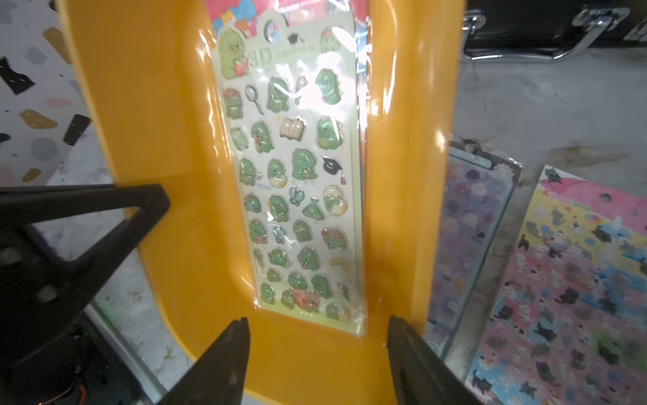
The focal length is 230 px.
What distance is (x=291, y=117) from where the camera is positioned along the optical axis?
138mm

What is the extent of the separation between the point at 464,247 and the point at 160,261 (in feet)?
0.799

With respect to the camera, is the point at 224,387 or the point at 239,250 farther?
the point at 239,250

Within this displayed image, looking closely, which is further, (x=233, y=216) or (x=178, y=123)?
(x=233, y=216)

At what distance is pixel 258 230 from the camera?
17.3cm

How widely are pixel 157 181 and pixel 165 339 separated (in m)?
0.206

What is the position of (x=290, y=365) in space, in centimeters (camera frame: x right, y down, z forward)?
(-2.0, 10.7, 15.9)

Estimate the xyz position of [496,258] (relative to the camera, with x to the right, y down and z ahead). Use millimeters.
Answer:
(157, 46, 200)

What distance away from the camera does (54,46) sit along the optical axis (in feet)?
1.203

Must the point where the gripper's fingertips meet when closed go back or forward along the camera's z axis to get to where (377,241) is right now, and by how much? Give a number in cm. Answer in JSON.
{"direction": "forward", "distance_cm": 4.5}

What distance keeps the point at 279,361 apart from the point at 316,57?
0.607ft

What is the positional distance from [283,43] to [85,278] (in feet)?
0.501

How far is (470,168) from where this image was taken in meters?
0.225

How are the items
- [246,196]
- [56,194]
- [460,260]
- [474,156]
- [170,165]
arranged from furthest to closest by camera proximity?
[474,156], [460,260], [246,196], [170,165], [56,194]

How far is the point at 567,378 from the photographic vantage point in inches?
6.67

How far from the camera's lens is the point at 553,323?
0.180 meters

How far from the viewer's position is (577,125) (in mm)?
213

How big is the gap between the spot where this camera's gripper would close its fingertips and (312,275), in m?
0.073

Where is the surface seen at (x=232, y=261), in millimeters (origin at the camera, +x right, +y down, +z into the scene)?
(-70, 45, 185)

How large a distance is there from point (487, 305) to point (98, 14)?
312 mm

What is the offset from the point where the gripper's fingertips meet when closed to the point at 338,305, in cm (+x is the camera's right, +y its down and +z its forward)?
(1.4, 2.0, 7.2)

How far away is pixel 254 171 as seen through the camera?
0.521 ft

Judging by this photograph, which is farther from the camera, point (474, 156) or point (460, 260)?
point (474, 156)

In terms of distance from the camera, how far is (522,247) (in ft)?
0.649

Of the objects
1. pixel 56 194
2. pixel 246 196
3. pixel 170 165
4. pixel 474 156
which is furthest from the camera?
pixel 474 156

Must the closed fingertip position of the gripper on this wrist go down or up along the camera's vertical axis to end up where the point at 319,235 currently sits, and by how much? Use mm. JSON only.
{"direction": "up", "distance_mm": 29}

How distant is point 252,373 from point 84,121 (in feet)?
1.794
